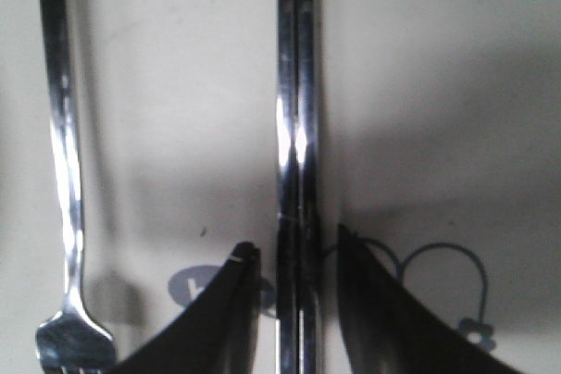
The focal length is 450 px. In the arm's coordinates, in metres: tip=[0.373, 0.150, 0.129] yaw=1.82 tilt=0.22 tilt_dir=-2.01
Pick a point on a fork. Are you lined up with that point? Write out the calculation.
Fork: pixel (75, 347)
Going straight down, the gripper lands at: (309, 261)
Gap right in the picture ≈ -0.063 m
Gap up in the picture ≈ -0.021 m
Picture right, in the arm's axes = (cos(yaw), sin(yaw)) = (cos(1.82), sin(1.82)) = (-0.247, 0.969)
Picture up, in the arm's axes = (-sin(yaw), cos(yaw)) = (-0.969, -0.247)
Move = gap right × picture right + gap up × picture up = -0.063 × (-0.247, 0.969) + (-0.021) × (-0.969, -0.247) = (0.036, -0.056) m
Target = tip + move = (0.373, 0.150) + (0.036, -0.056) = (0.409, 0.094) m
Distance to move = √(0.036² + (-0.056)²) = 0.067 m
Lined up (within 0.02 m)? 0.067 ≥ 0.02, so no
